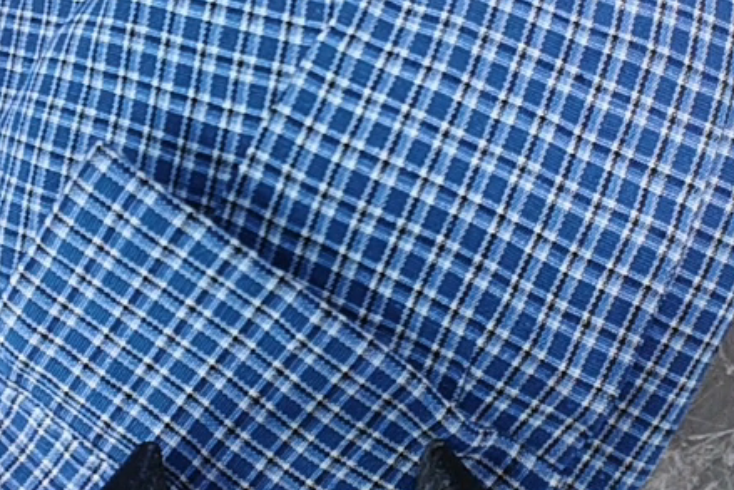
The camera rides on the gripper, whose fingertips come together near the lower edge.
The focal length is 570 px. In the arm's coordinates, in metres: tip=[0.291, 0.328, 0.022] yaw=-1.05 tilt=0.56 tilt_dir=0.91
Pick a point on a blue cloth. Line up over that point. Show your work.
Blue cloth: at (291, 131)
Where the gripper would land: (291, 468)
Offset right in the picture ≈ 0.000 m
Offset up in the picture ≈ 0.060 m
Picture right, in the arm's axes = (cos(yaw), sin(yaw)) = (cos(-1.05), sin(-1.05)) = (0.498, -0.867)
Picture up, in the arm's axes = (-sin(yaw), cos(yaw)) = (0.867, 0.498)
Move = offset right * picture right + offset up * picture up = 0.000 * (0.498, -0.867) + 0.060 * (0.867, 0.498) = (0.052, 0.030) m
Target = tip + move = (0.291, 0.328) + (0.052, 0.030) = (0.343, 0.358) m
Length of the move = sqrt(0.052^2 + 0.030^2) = 0.060 m
Lined up before the move (within 0.02 m)? 0.060 >= 0.02, so no
